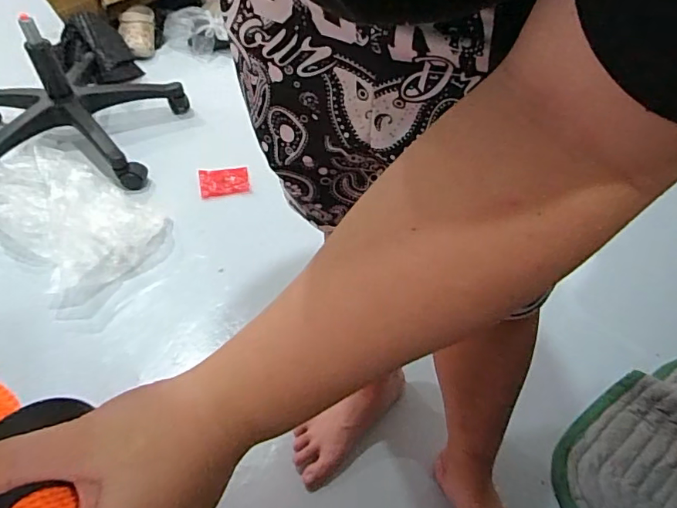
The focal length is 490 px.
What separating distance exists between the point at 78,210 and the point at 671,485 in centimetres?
107.7

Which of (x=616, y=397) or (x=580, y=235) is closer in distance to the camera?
(x=580, y=235)

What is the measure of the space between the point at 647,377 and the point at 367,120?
721mm

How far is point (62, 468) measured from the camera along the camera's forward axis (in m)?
0.218

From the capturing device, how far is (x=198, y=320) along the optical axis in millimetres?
911

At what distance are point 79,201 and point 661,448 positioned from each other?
107.9cm

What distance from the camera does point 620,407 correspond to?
0.777 m

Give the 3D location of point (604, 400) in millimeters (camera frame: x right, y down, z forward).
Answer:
(444, 241, 792)

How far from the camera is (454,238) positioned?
18.0 centimetres

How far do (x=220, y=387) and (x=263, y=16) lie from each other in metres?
0.264

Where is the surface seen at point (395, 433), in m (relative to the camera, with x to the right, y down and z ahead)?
(0.091, 0.271, 0.765)

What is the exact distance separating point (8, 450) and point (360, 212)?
173 millimetres

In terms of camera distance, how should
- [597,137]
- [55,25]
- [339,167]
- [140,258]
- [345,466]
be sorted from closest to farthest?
[597,137] → [339,167] → [345,466] → [140,258] → [55,25]

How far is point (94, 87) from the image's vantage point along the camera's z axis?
4.162 ft

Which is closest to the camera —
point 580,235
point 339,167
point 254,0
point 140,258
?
point 580,235

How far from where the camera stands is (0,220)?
977mm

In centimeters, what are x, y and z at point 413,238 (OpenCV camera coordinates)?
(2.9, -0.6, 18.6)

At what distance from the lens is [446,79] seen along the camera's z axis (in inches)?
12.68

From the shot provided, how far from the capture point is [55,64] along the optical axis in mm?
1128

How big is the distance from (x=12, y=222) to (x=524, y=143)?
1038 mm

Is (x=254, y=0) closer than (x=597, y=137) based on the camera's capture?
No

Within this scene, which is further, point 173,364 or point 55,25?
point 55,25

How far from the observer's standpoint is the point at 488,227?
175 millimetres
